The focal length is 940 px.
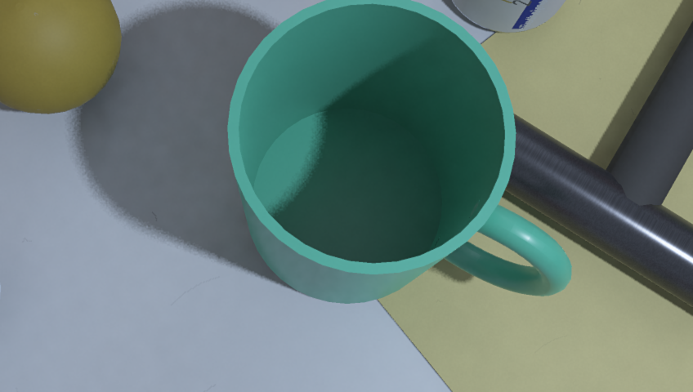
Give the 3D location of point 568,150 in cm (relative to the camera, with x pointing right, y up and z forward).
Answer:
(8.4, 1.7, 35.3)

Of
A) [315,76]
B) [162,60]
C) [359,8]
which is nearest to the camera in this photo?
[359,8]

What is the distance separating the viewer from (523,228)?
0.884ft

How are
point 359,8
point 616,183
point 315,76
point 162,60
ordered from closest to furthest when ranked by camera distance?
point 359,8 < point 315,76 < point 616,183 < point 162,60

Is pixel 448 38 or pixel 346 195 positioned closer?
pixel 448 38

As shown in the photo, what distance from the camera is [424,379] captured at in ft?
1.170

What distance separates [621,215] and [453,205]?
2.50 inches

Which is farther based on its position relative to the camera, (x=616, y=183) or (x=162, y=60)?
(x=162, y=60)

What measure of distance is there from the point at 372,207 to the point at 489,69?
0.366 feet

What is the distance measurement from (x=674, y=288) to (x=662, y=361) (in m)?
0.032

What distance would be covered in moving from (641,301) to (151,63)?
0.215m

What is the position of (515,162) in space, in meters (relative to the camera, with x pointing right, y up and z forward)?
(0.063, 0.012, 0.347)

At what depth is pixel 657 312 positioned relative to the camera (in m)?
0.366

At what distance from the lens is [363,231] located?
36.0 cm

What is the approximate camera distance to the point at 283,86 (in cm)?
30.7

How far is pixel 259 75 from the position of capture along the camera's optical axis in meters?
0.269

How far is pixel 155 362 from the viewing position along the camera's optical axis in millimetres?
352

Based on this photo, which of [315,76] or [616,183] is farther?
[616,183]

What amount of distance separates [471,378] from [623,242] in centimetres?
7.6

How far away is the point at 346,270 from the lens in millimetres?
249

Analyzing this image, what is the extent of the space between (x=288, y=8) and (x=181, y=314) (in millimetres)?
130

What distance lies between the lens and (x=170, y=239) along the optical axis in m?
0.360

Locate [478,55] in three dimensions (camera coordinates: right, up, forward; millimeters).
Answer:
(37, 39, 263)
